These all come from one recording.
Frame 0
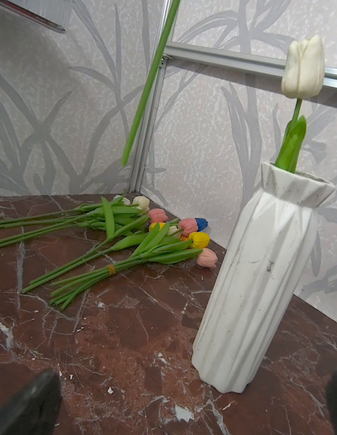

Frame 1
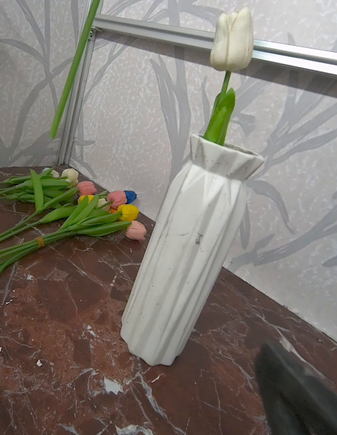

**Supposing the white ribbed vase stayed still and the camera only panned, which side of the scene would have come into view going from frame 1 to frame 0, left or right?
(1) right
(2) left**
(2)

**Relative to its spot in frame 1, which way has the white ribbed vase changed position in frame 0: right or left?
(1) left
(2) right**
(2)

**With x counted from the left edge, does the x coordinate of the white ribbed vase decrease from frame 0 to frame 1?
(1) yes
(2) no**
(1)

